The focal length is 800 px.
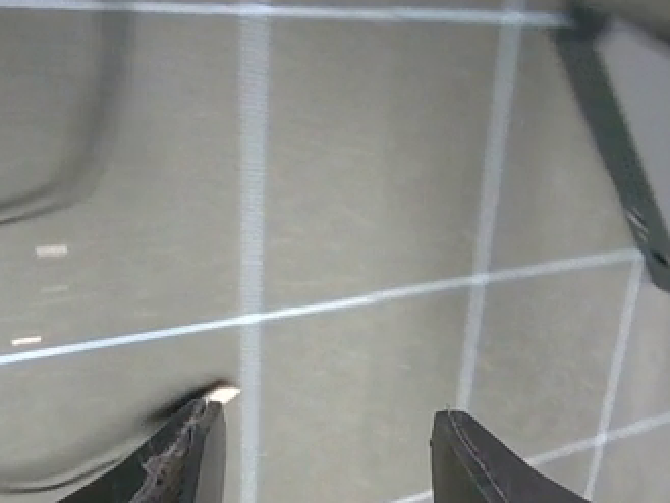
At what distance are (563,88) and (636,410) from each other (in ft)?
0.663

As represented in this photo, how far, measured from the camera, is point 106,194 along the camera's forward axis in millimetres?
258

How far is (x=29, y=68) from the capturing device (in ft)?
0.774

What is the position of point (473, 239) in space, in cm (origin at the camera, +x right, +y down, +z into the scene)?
(5.9, -0.5, 34.2)

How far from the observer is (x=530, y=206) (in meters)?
0.352

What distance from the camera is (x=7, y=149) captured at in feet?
0.785

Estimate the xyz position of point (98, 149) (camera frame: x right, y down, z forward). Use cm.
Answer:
(-7.3, -3.1, 25.3)

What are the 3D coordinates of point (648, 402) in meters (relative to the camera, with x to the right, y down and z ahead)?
(0.179, 0.086, 0.447)

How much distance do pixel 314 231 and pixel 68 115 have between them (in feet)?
0.320

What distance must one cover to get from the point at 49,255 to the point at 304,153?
0.308 ft

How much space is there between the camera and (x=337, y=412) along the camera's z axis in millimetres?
333

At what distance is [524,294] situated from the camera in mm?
368

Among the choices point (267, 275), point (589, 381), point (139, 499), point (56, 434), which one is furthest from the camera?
point (589, 381)

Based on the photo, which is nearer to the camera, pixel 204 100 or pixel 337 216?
pixel 204 100

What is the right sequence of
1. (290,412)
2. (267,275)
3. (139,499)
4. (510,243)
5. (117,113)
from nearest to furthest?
(139,499)
(117,113)
(267,275)
(290,412)
(510,243)

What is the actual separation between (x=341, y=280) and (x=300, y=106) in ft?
0.229

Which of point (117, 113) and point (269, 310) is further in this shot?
point (269, 310)

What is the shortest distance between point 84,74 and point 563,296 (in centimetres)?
24.1

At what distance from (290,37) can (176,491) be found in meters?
0.201

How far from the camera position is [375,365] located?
33.6 centimetres

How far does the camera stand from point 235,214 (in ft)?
0.927

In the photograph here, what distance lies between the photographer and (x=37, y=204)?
24.8 centimetres

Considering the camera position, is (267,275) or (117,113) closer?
(117,113)
